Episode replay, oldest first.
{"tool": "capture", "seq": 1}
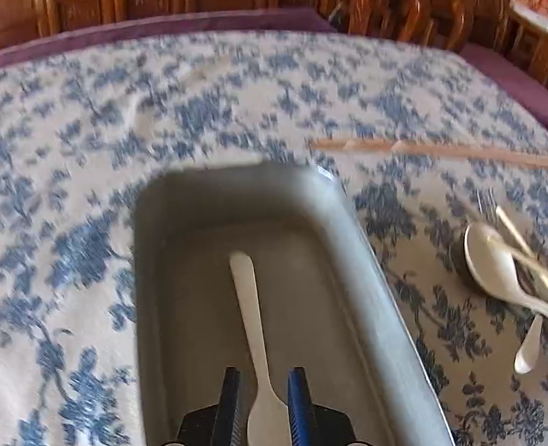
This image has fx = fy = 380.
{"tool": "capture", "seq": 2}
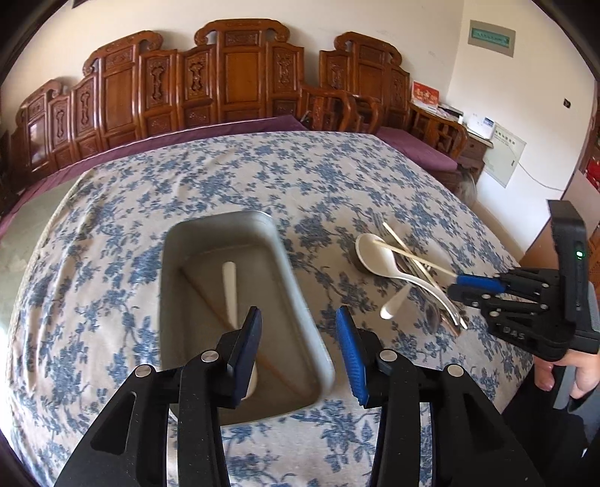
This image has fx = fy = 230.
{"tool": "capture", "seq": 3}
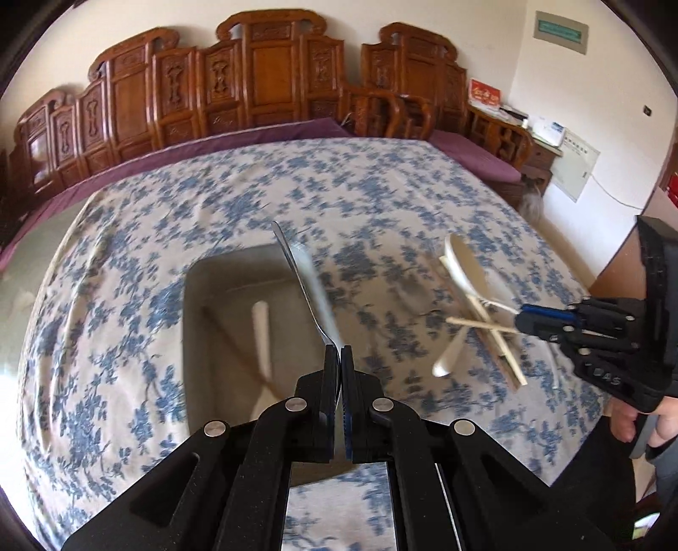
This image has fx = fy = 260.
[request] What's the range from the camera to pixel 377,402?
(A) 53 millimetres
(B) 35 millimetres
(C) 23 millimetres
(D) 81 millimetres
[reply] D
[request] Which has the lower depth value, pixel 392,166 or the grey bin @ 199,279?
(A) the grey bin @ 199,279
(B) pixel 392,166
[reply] A
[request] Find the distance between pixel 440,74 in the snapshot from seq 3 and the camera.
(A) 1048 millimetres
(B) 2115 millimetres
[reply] A
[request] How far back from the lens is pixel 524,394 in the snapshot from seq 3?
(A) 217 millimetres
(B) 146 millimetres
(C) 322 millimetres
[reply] A
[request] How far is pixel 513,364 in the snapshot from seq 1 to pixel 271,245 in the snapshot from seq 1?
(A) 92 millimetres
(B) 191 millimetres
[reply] B
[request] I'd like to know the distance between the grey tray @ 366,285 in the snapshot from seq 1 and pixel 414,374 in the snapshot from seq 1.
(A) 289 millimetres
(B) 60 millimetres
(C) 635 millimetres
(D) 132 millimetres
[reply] B
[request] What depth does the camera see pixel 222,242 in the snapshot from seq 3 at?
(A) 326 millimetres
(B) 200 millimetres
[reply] A
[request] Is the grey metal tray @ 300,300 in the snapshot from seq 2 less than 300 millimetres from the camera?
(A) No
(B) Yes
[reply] B
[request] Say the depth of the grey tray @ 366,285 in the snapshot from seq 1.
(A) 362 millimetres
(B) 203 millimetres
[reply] B
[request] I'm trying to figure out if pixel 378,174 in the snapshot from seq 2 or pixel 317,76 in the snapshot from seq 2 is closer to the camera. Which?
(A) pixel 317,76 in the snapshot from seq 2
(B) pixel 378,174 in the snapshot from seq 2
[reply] B
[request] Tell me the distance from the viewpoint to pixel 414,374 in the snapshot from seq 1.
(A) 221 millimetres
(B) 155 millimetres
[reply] B
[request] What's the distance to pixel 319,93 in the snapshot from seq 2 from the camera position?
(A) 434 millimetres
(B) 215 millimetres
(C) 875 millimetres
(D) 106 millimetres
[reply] C
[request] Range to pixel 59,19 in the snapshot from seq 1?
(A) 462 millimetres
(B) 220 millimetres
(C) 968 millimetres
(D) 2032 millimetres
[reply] C
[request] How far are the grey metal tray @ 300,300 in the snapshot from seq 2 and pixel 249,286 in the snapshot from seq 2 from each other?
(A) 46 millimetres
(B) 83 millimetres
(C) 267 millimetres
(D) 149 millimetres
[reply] B
